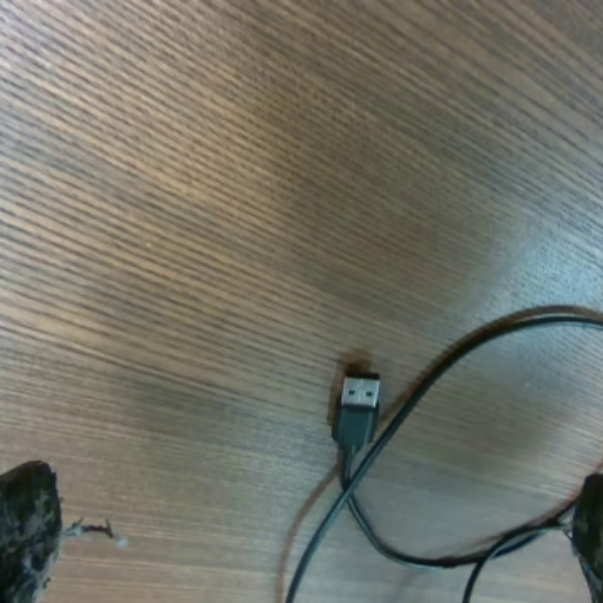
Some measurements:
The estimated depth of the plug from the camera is 193 millimeters.
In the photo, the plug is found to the right of the gripper.
